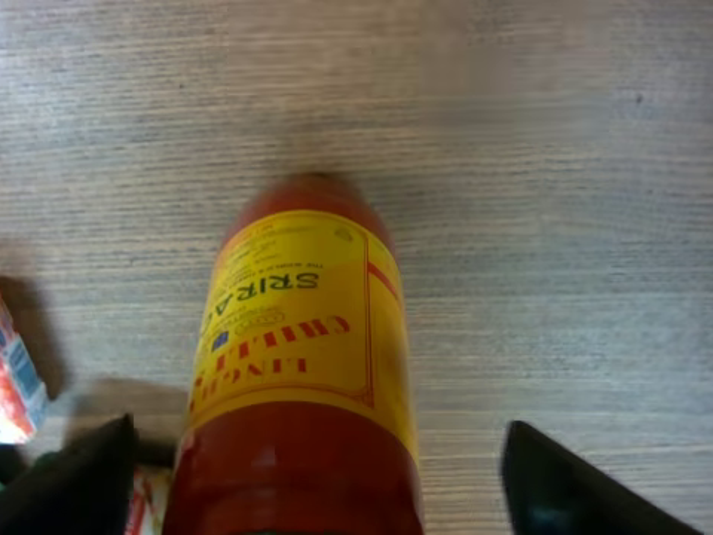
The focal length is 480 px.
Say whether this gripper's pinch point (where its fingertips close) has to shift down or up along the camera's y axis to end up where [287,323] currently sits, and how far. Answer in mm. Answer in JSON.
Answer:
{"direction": "up", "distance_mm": 22}

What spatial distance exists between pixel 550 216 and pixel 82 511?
7.24 inches

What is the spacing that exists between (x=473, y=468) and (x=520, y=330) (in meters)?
0.089

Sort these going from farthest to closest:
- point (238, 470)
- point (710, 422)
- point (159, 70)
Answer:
1. point (710, 422)
2. point (159, 70)
3. point (238, 470)

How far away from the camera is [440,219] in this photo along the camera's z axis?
19.6 centimetres

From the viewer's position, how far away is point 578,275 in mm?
212

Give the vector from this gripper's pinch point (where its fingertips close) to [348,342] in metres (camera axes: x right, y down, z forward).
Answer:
(0.006, -0.018, 0.010)

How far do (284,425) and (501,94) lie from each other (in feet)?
0.467

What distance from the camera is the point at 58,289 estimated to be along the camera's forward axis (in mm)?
199

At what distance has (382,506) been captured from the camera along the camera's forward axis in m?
0.082

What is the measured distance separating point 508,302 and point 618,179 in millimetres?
65

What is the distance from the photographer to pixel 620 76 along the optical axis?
17.6cm

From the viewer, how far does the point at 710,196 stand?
19.9 centimetres

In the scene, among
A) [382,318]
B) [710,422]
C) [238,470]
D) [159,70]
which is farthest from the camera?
[710,422]

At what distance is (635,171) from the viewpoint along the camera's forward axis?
0.630ft

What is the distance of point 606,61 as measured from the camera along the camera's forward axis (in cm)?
17.3

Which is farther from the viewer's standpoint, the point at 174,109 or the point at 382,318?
the point at 174,109

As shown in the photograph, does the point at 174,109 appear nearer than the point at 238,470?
No

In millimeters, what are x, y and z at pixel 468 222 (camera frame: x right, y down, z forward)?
(45, -18, 197)

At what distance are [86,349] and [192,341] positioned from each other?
50mm

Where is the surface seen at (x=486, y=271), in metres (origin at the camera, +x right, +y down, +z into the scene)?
(0.054, 0.002, 0.208)

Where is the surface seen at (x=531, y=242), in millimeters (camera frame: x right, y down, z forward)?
(71, -10, 203)

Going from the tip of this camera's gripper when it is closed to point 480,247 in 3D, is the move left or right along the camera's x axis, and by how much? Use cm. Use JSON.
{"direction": "right", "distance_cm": 5.8}

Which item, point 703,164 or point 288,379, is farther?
point 703,164

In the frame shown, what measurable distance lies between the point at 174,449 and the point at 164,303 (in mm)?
89

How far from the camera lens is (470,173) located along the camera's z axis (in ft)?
0.618

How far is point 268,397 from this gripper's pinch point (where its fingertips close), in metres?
0.014
